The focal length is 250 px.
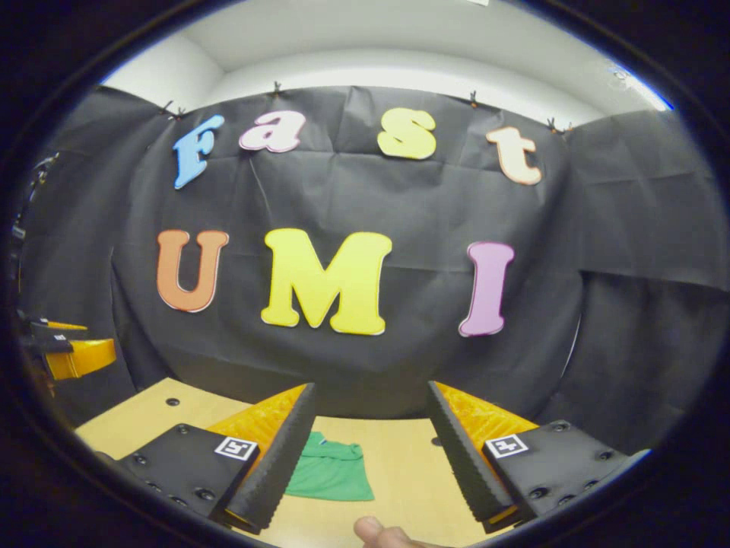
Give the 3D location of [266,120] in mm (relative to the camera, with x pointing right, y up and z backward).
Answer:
(-379, 676, -705)

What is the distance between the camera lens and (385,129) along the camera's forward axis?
696 mm

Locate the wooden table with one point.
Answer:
(401, 472)

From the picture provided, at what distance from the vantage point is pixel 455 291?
2.120ft

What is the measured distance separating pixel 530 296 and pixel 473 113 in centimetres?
81.8

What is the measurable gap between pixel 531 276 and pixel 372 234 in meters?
0.519

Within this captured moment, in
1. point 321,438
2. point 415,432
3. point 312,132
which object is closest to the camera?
point 321,438

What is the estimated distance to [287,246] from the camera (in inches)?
26.23

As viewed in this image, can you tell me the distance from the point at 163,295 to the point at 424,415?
1.018 metres

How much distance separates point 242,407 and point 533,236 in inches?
44.68

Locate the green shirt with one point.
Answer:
(331, 475)

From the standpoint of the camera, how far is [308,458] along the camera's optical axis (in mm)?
439

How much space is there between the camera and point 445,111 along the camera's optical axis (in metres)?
0.697

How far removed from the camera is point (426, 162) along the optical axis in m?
0.684

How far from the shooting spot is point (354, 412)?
660 mm

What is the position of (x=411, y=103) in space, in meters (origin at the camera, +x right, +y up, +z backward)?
(0.174, 0.746, -0.701)

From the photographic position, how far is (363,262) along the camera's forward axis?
0.660 meters

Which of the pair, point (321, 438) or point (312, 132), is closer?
point (321, 438)

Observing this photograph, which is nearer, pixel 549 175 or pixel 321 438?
pixel 321 438
